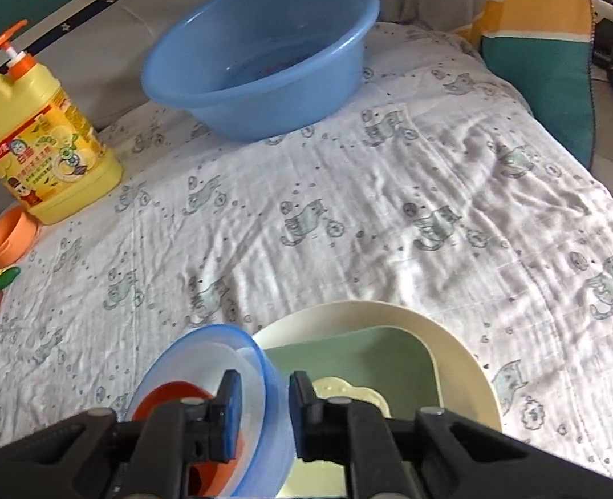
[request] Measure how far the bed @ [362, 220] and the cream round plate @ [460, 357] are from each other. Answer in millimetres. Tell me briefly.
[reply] Going straight from the bed @ [362, 220] to the cream round plate @ [460, 357] covers 147 mm.
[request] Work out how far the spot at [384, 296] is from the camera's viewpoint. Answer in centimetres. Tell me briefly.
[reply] The z-distance from the camera to the spot at [384, 296] is 28.2 cm.
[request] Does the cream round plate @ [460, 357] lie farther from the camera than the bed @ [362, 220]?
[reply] no
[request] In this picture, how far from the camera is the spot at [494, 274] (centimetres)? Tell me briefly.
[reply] From where the picture was taken, the spot at [494, 274] is about 26.6 cm away.
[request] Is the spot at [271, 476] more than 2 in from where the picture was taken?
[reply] yes
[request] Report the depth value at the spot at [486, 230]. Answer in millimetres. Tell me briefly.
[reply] The depth of the spot at [486, 230] is 289 mm.
